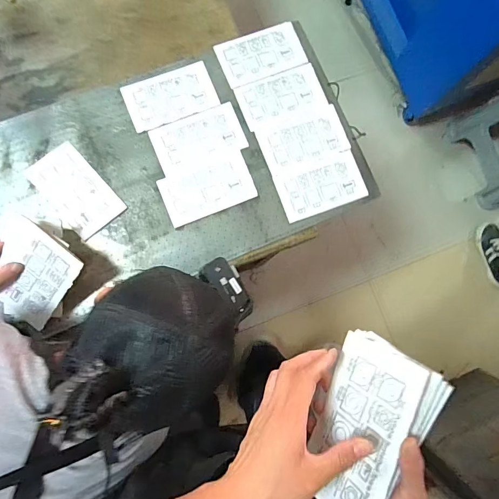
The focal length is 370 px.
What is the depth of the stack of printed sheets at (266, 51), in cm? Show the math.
Edges: (221, 68), (300, 41)
Physical size ≈ 16.3 cm
Size in pixels = √((300 − 221)² + (68 − 41)²) = 83 px
Distance from the camera = focal length × physical size / size in pixels = 370 × 16.3 / 83 = 72.7 cm
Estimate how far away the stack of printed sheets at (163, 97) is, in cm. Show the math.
Edges: (127, 110), (211, 80)
Physical size ≈ 16.9 cm
Size in pixels = √((211 − 127)² + (110 − 80)²) = 89 px
Distance from the camera = focal length × physical size / size in pixels = 370 × 16.9 / 89 = 70.3 cm
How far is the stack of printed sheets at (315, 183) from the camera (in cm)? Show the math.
Edges: (280, 201), (360, 172)
Physical size ≈ 16.0 cm
Size in pixels = √((360 − 280)² + (201 − 172)²) = 85 px
Distance from the camera = focal length × physical size / size in pixels = 370 × 16.0 / 85 = 69.6 cm
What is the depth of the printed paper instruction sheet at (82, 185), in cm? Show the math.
Edges: (46, 154), (104, 227)
Physical size ≈ 16.5 cm
Size in pixels = √((104 − 46)² + (227 − 154)²) = 93 px
Distance from the camera = focal length × physical size / size in pixels = 370 × 16.5 / 93 = 65.6 cm
